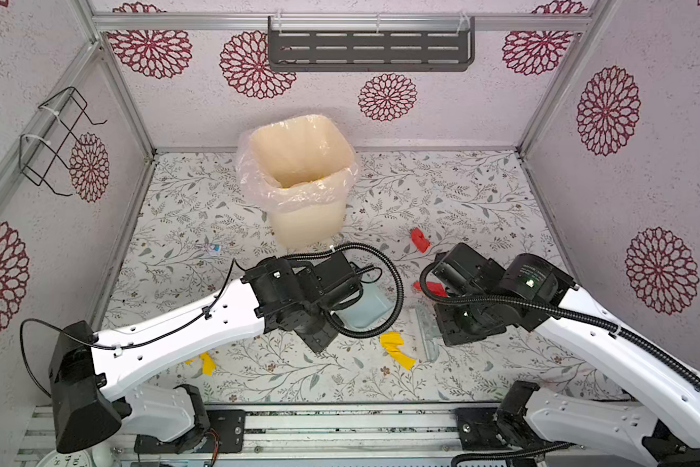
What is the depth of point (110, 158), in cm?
105.2
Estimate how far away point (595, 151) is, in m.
0.985
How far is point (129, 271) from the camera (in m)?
0.968
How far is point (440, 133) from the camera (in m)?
1.260
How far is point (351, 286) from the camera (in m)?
0.559
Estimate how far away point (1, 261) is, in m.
0.700
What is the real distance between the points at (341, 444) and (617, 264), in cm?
73.7
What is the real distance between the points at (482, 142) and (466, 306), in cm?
81.9
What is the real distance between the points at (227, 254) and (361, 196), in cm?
39.9
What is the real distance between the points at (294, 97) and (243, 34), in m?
0.227
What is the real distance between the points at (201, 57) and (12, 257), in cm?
61.4
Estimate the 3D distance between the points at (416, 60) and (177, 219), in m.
0.744
